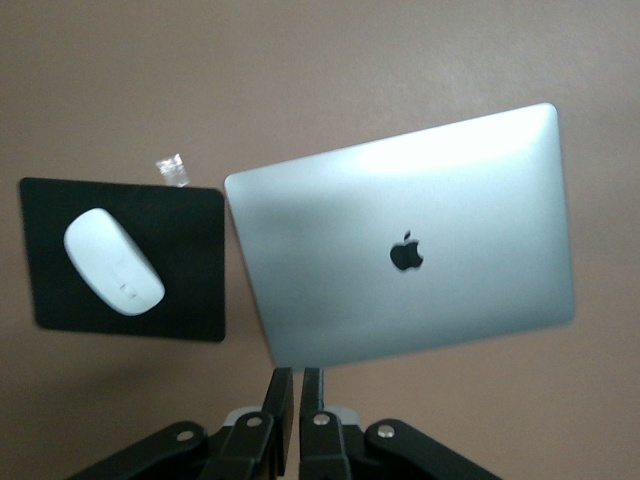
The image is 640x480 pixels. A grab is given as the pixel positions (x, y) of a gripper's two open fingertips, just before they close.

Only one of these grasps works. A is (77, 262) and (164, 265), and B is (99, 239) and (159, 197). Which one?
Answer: A

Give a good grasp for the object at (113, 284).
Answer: [[106, 304], [169, 267]]

